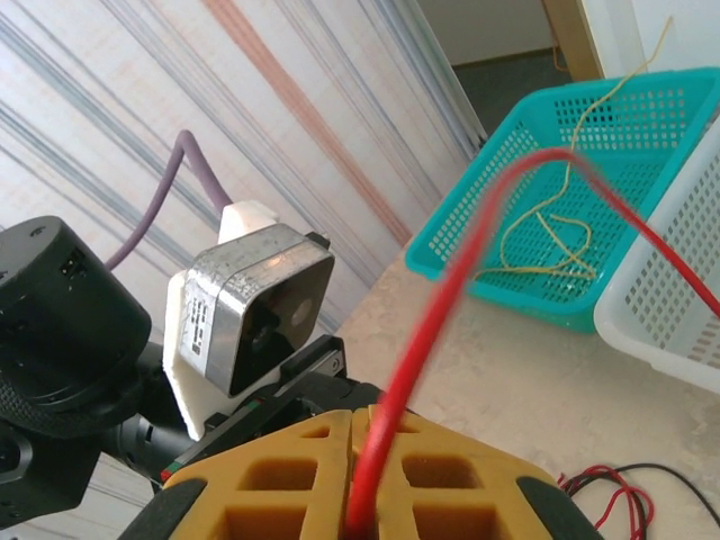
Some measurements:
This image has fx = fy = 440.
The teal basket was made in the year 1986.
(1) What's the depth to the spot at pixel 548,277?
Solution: 0.565 meters.
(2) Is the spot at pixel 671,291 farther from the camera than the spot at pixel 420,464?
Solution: Yes.
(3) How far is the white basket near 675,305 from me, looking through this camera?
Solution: 0.420 meters.
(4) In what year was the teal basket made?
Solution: The teal basket was made in 1986.
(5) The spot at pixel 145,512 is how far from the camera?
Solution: 0.057 meters.
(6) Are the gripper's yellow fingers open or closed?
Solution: Closed, or nearly so
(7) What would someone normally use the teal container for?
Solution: It is a basket normally used for holding and organizing small items.
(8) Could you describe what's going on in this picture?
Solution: A gripper with yellow fingers is in the foreground, with a red cable rising from between them and arching off to the right. Behind it are a teal basket and a white basket on a beige surface, and more wires lie at the lower right. On the left, a black robot arm carries a silver camera-like device in front of a striped wall or curtain.
